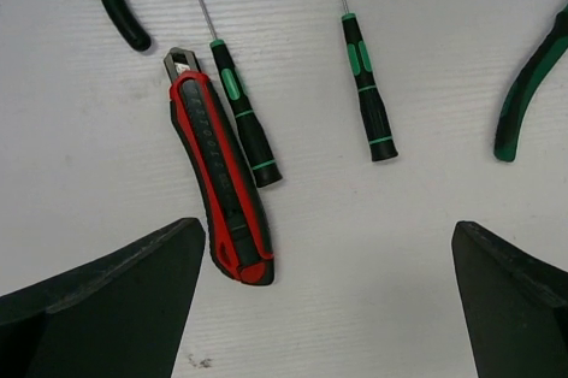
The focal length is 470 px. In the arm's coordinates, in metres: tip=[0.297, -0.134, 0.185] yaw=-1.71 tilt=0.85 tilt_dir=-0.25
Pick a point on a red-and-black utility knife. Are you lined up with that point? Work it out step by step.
Red-and-black utility knife: pixel (219, 170)
Going straight down, the gripper lands at: (306, 193)
Offset right in the image ≈ -0.056 m
Offset up in the image ≈ 0.015 m
Image right, in the arm's axes = (cos(yaw), sin(yaw)) = (cos(-1.71), sin(-1.71)) = (-0.139, -0.990)
Image up, in the arm's axes = (-sin(yaw), cos(yaw)) = (0.990, -0.139)
Move = offset right × image right + offset up × image up = -0.056 × (-0.139, -0.990) + 0.015 × (0.990, -0.139) = (0.023, 0.053) m
New position = tip + move = (0.297, -0.134) + (0.023, 0.053) = (0.320, -0.081) m
Distance to move = √(0.023² + 0.053²) = 0.058 m
Lined up (within 0.02 m)? 0.058 ≥ 0.02, so no
